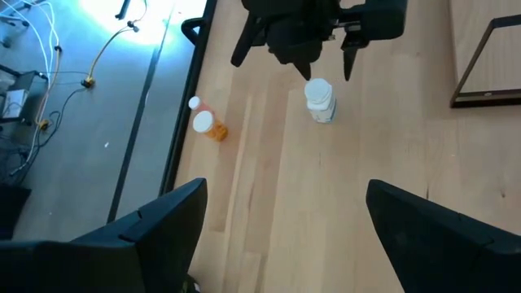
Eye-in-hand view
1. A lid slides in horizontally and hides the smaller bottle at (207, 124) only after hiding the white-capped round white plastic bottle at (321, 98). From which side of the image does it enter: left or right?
right
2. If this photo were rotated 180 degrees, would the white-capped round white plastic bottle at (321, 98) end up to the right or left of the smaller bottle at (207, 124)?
left
